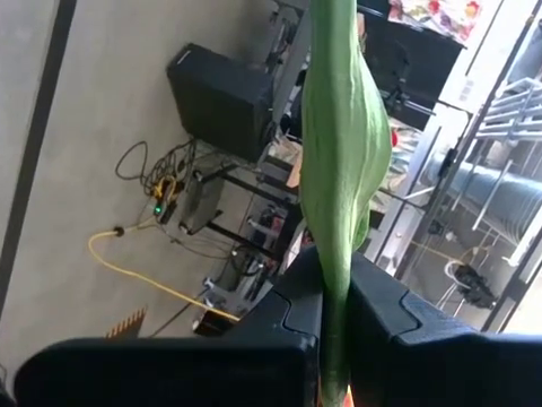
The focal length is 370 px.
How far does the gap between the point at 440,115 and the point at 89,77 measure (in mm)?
3892

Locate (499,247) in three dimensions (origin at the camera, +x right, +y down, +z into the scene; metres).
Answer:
(2.328, 0.443, 3.530)

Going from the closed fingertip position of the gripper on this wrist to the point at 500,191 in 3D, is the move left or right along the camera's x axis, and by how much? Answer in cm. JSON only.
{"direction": "right", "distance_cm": 243.3}

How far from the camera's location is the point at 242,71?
2.06 meters

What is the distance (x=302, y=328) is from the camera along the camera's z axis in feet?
0.20

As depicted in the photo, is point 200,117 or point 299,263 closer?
point 299,263

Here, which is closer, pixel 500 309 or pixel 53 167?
pixel 53 167

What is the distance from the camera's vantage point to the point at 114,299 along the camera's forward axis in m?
2.65

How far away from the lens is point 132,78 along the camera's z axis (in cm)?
186.4

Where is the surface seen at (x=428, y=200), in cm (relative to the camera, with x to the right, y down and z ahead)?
(196.1, -3.6, 439.8)

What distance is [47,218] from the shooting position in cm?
175.6

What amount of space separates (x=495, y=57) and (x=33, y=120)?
4.85 meters

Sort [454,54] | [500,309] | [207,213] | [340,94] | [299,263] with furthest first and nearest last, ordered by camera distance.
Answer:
[454,54] > [207,213] > [500,309] > [299,263] > [340,94]

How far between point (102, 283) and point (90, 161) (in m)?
0.94

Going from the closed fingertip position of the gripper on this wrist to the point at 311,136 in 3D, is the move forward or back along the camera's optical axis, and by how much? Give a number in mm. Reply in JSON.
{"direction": "back", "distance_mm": 44}

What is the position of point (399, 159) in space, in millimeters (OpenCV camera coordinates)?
(1582, -537, 4387)

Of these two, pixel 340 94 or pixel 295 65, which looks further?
pixel 295 65

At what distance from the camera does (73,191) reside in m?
1.84

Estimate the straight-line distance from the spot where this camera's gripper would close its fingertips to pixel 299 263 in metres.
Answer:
0.02

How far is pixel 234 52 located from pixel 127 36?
3.723ft

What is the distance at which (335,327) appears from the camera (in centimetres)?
7.6

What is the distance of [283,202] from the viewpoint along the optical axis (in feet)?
10.04

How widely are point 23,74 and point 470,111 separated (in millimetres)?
4573

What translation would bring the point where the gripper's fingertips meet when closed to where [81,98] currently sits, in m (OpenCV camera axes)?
(-0.834, -0.470, 1.528)

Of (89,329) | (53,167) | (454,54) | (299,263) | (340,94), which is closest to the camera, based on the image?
(340,94)

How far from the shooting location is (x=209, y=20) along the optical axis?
226.0cm

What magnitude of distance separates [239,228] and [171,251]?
1.37m
